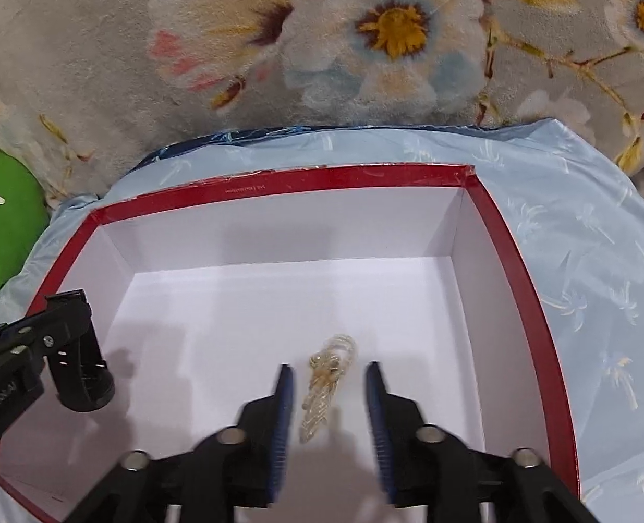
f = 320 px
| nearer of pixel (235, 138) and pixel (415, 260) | Pixel (415, 260). |
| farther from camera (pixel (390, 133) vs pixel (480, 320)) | Pixel (390, 133). |
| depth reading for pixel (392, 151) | 307 mm. |
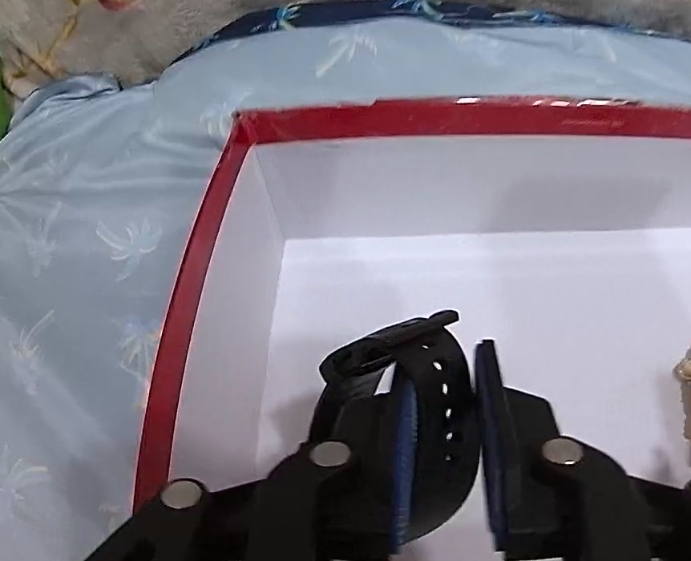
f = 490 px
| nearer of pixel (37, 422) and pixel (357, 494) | Pixel (357, 494). |
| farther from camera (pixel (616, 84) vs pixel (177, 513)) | Pixel (616, 84). |
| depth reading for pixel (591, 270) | 243 mm. |
